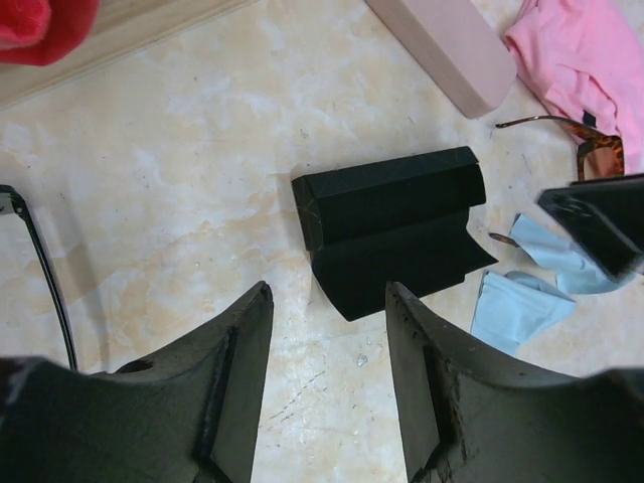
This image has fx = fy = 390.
[request] Robot, how far forward along the gripper's axis is the light blue cloth at (x=580, y=276) from your fingertips?
A. 6.0 inches B. 10.7 inches
[reply] A. 6.0 inches
[request] In this picture, the light blue cloth at (x=580, y=276) is left of the gripper or right?
A. right B. left
[reply] A. right
